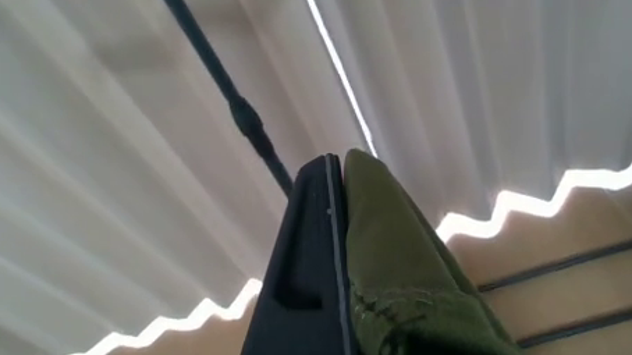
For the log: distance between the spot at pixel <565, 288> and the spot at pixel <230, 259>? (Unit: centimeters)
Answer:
88.6 cm
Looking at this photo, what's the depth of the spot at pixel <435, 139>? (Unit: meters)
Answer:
1.073 m
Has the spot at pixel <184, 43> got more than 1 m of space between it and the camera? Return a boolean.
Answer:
false
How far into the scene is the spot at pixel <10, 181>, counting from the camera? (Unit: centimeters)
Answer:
100.1 cm
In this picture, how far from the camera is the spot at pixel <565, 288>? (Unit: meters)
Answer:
1.115 m
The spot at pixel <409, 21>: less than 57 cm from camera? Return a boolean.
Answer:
false
